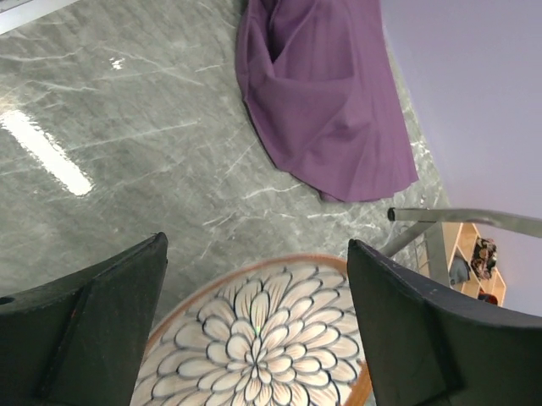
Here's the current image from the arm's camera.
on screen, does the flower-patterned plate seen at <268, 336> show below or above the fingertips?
below
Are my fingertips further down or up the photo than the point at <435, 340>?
up
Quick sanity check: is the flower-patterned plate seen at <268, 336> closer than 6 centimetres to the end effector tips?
no
